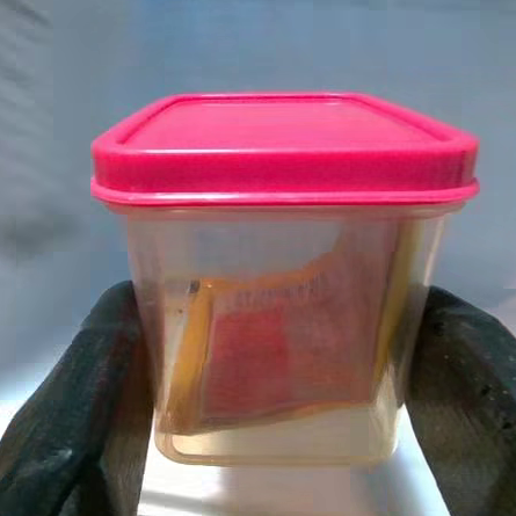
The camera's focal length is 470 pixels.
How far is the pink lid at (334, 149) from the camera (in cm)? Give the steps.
Physical size ~ 5.6 cm
Edge pixels: (91, 152), (477, 148)
Apparent size = sqrt((477 - 91)**2 + (152 - 148)**2) = 386 px
Depth = focal length * physical size / apparent size = 470 * 5.6 / 386 = 6.8 cm
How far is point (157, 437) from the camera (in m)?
0.098
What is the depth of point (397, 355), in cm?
8.3
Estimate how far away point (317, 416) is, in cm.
9.3
